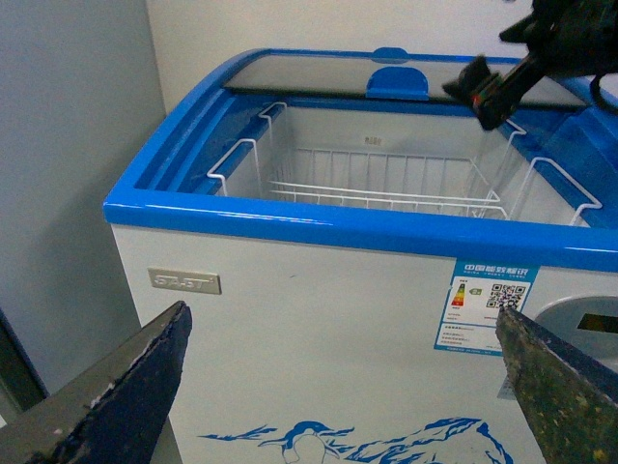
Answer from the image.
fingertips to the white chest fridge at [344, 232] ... 21.2 centimeters.
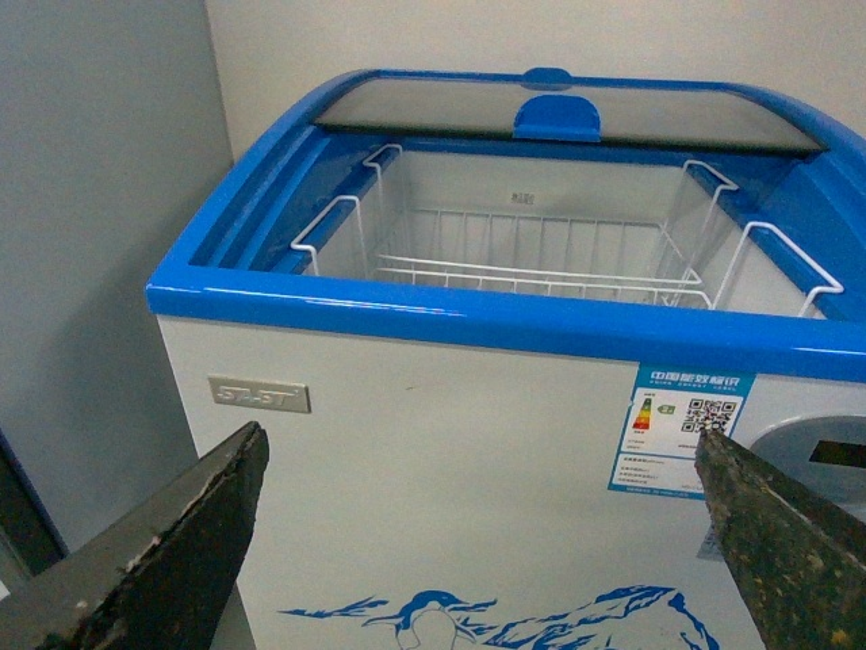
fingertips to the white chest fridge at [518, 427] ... 25.4 centimeters.
